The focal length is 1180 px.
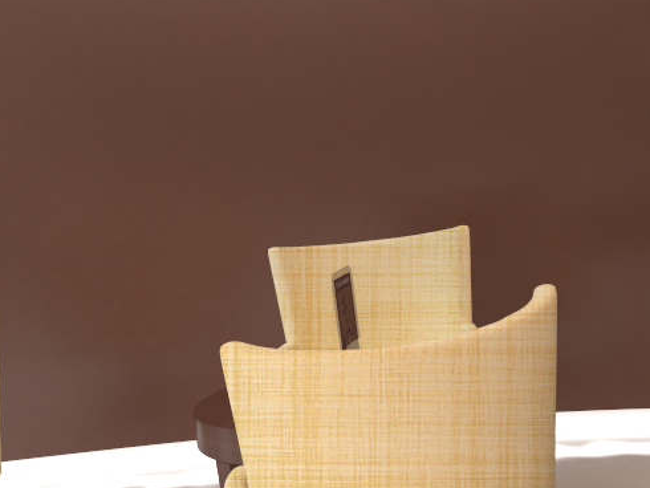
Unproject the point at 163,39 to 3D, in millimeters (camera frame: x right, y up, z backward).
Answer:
(-702, 900, -5248)

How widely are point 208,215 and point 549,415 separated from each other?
3.09m

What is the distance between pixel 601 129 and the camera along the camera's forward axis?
4761 mm

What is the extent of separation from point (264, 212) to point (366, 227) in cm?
46

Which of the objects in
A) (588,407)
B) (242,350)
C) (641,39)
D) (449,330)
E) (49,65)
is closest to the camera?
(242,350)

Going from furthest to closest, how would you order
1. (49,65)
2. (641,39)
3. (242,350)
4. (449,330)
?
1. (49,65)
2. (641,39)
3. (449,330)
4. (242,350)

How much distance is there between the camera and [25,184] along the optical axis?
5407 mm

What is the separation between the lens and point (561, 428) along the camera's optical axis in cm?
509

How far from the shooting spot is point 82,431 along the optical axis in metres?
5.50

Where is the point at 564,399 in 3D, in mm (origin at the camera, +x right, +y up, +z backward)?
(1023, -668, -4973)

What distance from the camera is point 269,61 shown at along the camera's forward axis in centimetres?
517

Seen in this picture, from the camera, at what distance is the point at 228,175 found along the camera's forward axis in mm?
5264

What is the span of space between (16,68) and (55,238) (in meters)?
0.77

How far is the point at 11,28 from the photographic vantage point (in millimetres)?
5342

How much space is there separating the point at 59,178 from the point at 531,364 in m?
3.50

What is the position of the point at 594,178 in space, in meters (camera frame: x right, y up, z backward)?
(1.12, 0.27, -4.80)

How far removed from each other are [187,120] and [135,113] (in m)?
0.23

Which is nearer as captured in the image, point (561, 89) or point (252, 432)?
point (252, 432)

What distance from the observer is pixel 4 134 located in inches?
212

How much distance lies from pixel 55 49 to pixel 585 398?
2.78 metres

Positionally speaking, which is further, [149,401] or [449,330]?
[149,401]

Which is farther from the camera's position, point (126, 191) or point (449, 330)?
point (126, 191)

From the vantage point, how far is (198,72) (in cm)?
524
